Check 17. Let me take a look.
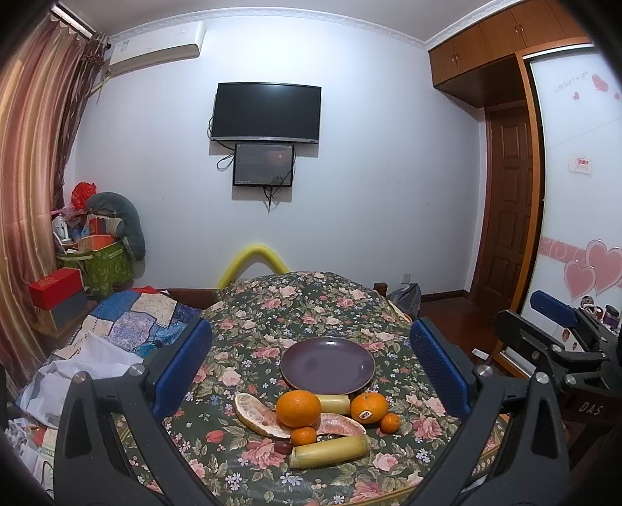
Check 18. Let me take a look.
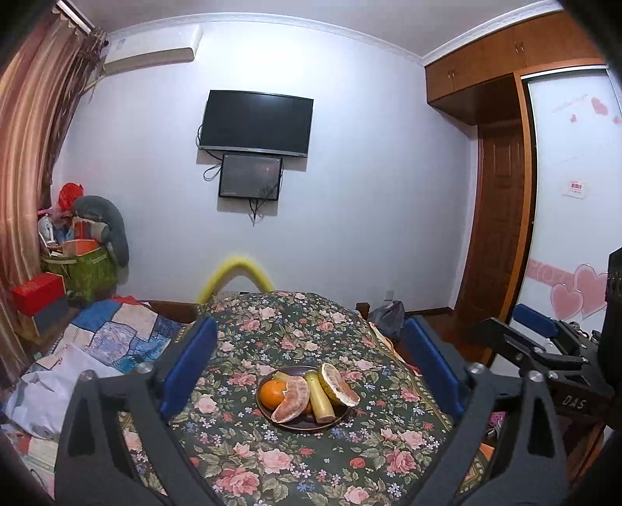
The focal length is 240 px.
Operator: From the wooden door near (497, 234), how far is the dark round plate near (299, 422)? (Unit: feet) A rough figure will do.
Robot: about 7ft
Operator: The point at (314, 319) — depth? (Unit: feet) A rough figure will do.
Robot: about 3ft
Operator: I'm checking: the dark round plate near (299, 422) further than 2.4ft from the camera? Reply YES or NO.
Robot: NO
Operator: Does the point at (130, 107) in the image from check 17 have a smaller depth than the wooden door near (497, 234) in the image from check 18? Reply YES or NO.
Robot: YES
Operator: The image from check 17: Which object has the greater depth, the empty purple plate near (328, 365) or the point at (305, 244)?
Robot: the point at (305, 244)
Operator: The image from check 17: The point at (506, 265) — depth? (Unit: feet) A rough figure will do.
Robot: about 5ft
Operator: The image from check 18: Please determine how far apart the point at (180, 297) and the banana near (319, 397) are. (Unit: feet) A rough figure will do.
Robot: about 5ft
